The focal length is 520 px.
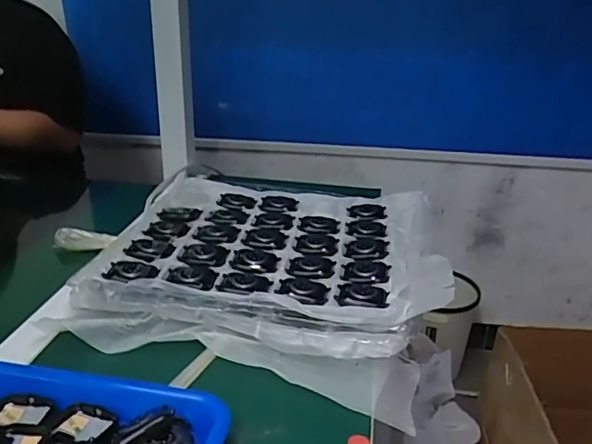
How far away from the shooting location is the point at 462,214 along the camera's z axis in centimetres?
110.5

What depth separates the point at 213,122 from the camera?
3.990 feet

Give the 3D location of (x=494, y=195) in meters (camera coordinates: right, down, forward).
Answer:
(0.404, -0.054, 1.061)

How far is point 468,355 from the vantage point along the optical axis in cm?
128.6

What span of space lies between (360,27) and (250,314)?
1.267 ft

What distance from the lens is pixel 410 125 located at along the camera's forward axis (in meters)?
1.05

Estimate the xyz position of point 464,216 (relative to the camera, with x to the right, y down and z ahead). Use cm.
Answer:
(35.9, -1.2, 110.9)

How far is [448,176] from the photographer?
1.04 meters

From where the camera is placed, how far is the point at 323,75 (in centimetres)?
88.3

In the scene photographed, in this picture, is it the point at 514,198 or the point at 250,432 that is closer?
the point at 250,432

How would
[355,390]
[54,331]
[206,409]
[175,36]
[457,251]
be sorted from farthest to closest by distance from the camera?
[457,251], [175,36], [54,331], [355,390], [206,409]

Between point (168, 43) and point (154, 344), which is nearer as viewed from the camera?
point (154, 344)

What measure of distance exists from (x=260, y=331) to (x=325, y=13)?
0.40m

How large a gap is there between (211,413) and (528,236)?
0.94 meters

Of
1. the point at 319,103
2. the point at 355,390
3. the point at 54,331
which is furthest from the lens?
the point at 319,103

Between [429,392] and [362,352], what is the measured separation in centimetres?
58.0

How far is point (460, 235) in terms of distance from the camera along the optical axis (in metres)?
1.15

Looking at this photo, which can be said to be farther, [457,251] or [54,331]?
[457,251]

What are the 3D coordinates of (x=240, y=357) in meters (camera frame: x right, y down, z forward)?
(-0.047, 0.115, 0.441)

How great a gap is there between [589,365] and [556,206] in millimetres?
329

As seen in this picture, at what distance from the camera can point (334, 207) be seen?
1.962 feet

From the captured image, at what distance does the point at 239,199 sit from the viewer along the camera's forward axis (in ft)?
2.05

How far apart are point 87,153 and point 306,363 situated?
95.9 centimetres
